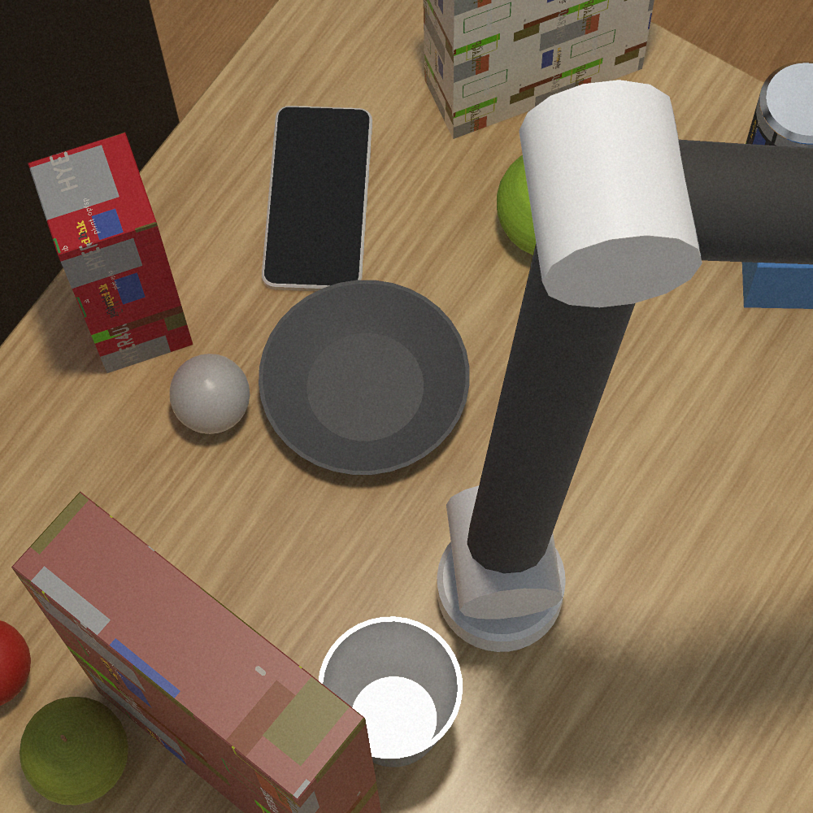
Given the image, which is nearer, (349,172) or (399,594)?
(399,594)

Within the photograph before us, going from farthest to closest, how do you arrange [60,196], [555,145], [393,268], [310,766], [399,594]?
[393,268] > [399,594] > [60,196] > [310,766] > [555,145]

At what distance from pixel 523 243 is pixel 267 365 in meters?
0.204

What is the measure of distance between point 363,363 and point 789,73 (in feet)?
1.194

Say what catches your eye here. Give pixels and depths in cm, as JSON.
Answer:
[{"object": "ball", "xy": [209, 393], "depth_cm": 135.6}, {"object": "box", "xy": [197, 671], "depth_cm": 103.8}]

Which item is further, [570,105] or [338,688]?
[338,688]

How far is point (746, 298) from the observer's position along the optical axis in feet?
4.650

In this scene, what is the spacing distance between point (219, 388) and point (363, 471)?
11.5 cm

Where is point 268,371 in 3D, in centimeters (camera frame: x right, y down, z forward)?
(-9.9, -2.5, 139.7)

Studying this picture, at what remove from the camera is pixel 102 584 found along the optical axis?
1.057 meters

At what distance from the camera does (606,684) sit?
4.363 feet

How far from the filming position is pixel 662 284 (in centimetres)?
82.4

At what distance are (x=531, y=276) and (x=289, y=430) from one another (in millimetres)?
520

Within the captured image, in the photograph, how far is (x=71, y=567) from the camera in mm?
1061

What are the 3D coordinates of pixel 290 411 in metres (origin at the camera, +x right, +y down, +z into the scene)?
(-0.083, 0.004, 1.394)

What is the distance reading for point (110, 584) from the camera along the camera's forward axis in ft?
3.467

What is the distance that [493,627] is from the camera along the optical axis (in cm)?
131.0

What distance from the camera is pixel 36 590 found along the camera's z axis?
1.071 m
